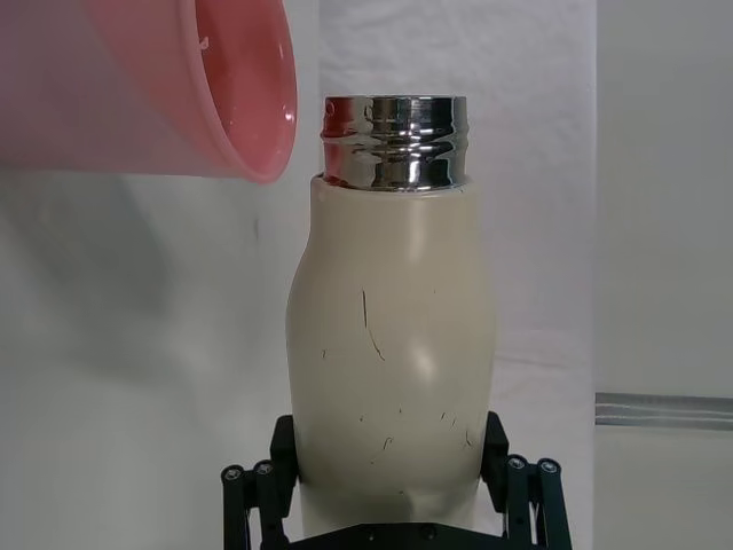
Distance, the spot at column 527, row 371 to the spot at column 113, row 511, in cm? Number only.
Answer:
43.8
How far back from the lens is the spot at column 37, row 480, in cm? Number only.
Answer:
15.0
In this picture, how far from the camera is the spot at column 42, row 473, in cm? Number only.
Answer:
15.2
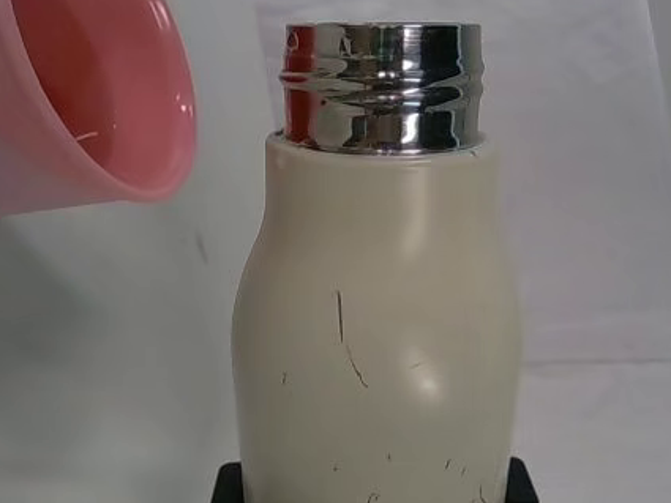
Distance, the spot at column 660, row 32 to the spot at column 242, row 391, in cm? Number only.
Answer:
75.5
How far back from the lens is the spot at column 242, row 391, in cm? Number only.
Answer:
14.1
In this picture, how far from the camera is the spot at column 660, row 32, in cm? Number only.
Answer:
71.7
